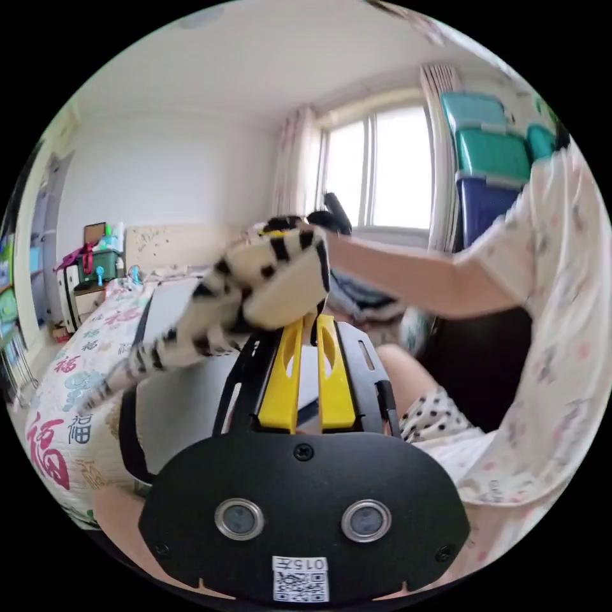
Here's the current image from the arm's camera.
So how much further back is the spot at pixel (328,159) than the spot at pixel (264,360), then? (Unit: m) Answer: 1.99 metres
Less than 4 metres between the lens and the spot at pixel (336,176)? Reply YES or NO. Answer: YES
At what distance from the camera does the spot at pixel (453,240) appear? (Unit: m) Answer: 0.92 metres
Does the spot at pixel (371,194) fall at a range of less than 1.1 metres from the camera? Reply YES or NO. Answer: NO
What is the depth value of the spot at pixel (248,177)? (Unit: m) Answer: 2.37 metres
